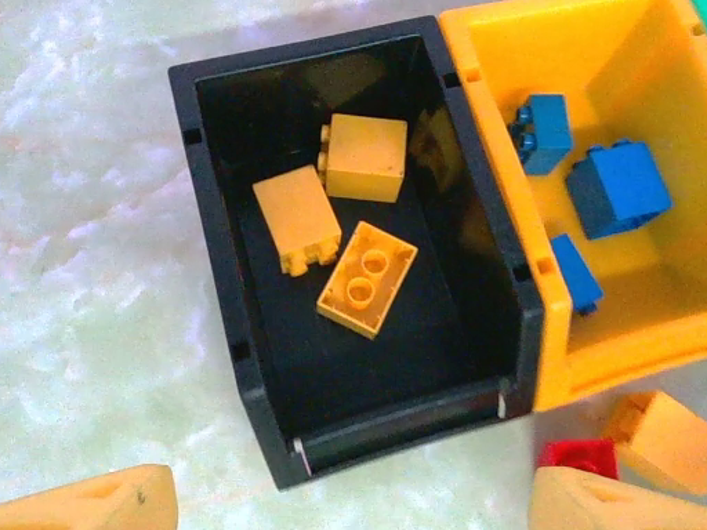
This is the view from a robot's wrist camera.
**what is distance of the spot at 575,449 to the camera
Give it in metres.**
0.251

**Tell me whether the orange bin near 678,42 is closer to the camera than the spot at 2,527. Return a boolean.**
false

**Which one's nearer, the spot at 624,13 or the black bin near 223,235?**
black bin near 223,235

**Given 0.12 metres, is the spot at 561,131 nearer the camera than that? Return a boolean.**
false

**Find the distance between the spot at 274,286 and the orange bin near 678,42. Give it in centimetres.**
22.7

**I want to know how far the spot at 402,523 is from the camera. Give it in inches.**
10.1

